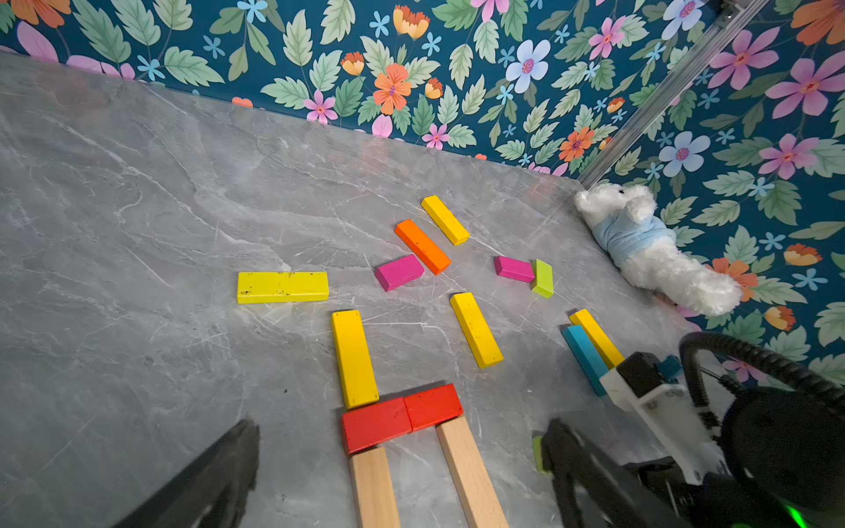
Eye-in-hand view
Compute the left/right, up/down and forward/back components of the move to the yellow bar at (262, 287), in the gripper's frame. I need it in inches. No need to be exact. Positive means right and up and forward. -6, -3, 8
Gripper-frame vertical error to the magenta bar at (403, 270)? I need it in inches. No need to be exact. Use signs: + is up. -4
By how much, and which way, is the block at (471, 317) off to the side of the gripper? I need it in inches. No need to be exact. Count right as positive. 3
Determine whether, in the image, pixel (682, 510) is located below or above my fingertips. below
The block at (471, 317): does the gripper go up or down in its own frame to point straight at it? down
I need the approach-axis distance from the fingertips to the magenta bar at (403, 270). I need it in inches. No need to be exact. 11
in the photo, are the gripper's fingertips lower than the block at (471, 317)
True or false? true
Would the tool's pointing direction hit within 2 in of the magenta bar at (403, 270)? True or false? false
